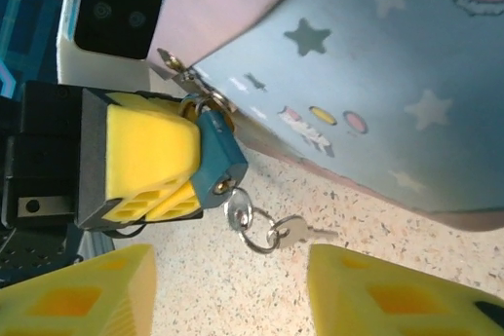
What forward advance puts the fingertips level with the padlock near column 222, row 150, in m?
roughly 0.039 meters
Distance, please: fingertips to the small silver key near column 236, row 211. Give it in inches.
roughly 1.2 inches
